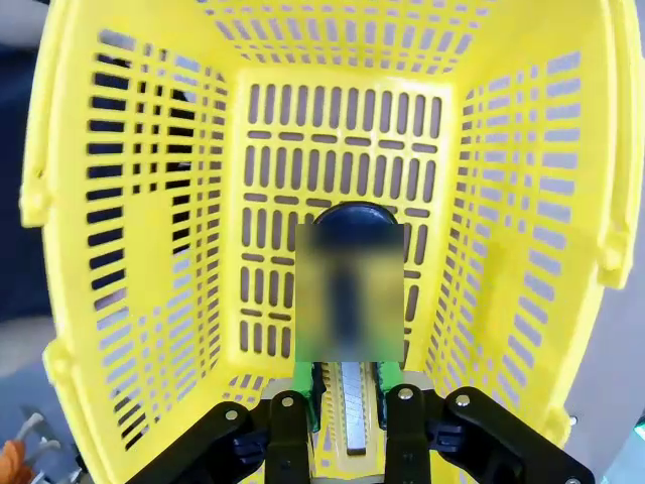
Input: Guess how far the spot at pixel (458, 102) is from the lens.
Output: 27 cm
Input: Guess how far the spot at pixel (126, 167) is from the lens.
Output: 18 cm
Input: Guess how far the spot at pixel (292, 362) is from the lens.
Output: 34 cm
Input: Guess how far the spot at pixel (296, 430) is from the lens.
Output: 9 cm
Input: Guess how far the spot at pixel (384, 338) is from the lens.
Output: 12 cm
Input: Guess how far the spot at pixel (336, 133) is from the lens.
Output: 29 cm
